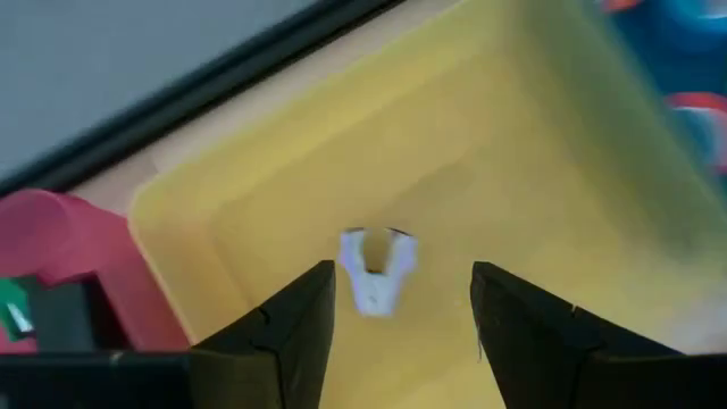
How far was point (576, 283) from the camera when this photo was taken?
0.227 meters

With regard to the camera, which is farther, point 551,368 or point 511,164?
point 511,164

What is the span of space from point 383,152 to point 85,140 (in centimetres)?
18.6

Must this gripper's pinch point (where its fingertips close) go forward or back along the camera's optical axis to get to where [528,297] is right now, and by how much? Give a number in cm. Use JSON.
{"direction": "back", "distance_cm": 3.0}

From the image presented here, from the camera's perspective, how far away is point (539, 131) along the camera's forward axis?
23.3 centimetres

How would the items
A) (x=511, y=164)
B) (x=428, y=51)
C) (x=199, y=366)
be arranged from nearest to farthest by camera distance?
1. (x=199, y=366)
2. (x=428, y=51)
3. (x=511, y=164)

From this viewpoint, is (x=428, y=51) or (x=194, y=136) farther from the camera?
(x=194, y=136)

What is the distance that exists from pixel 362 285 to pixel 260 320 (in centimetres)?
14.6

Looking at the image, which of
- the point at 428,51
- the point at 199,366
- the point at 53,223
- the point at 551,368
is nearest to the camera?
the point at 199,366

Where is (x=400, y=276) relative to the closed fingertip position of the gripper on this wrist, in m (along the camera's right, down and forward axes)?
(0.010, 0.021, 0.108)

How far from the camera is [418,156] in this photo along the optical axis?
23.3 centimetres

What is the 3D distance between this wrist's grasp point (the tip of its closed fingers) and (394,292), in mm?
111

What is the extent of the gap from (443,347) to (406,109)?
5.87 inches

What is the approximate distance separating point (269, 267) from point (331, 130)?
0.093 m

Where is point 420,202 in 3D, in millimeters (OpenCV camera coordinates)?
(34, -3, 231)

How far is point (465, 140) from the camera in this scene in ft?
0.765

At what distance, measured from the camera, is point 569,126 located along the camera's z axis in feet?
0.761

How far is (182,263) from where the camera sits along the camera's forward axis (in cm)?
18.4

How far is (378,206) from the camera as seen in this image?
0.758 ft

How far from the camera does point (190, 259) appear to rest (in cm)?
19.2

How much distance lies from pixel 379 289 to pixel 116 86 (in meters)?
0.220

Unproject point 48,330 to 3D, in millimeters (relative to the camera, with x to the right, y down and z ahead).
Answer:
(-151, 58, 172)

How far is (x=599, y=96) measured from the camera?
21.2 cm

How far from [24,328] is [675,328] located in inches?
14.33

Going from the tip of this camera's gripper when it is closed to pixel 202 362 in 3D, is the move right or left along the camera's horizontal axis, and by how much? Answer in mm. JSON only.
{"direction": "left", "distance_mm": 27}

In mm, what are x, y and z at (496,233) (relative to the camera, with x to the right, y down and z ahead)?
(81, 16, 229)

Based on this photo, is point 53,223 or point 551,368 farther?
point 53,223
